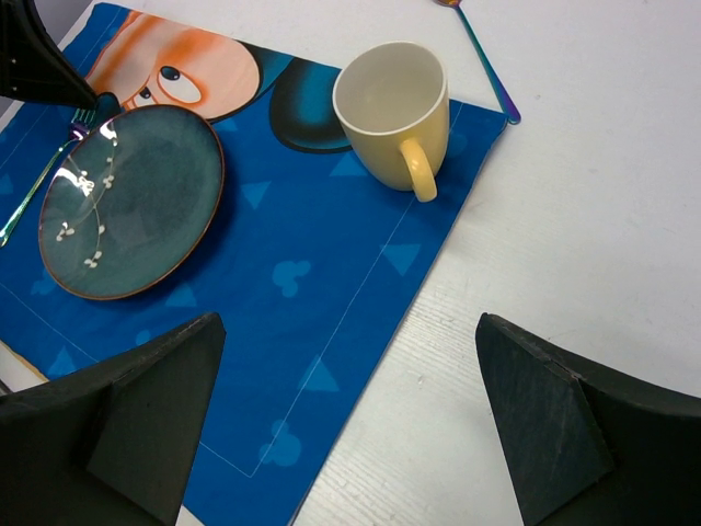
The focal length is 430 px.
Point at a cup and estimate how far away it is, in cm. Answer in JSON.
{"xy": [390, 93], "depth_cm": 33.9}
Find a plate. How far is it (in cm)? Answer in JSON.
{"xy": [133, 199], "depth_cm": 44.8}
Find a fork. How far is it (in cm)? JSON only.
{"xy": [83, 121], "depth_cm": 51.0}
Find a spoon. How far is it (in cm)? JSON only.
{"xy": [507, 104], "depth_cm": 38.0}
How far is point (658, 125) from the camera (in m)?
0.34
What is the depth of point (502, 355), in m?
0.12
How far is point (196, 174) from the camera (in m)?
0.43
